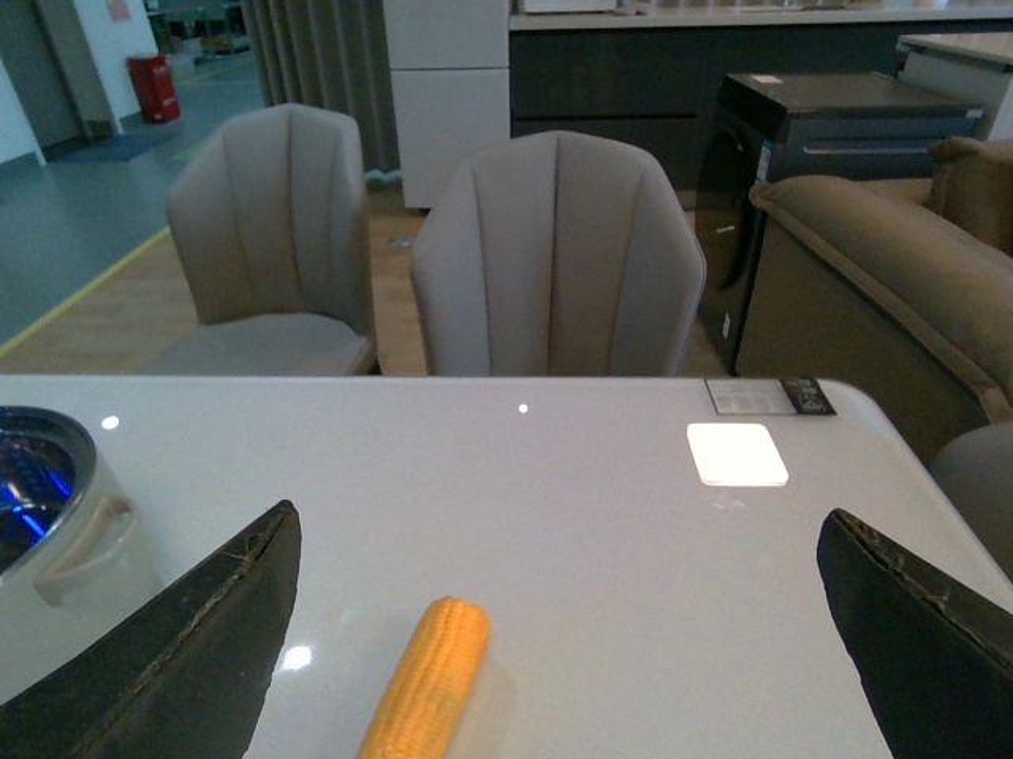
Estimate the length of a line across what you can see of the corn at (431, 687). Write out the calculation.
Physical size ~ 4.7 cm
Edge pixels: (395, 671), (464, 702)
Apparent size = sqrt((464 - 395)**2 + (702 - 671)**2) = 76 px
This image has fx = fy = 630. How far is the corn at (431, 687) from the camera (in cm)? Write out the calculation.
Distance from the camera = focal length * physical size / apparent size = 630 * 4.7 / 76 = 39.0 cm
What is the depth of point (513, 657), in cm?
44.9
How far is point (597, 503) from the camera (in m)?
0.604
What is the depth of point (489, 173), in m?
0.993
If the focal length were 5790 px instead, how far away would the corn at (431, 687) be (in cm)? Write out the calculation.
Distance from the camera = focal length * physical size / apparent size = 5790 * 4.7 / 76 = 358.1 cm
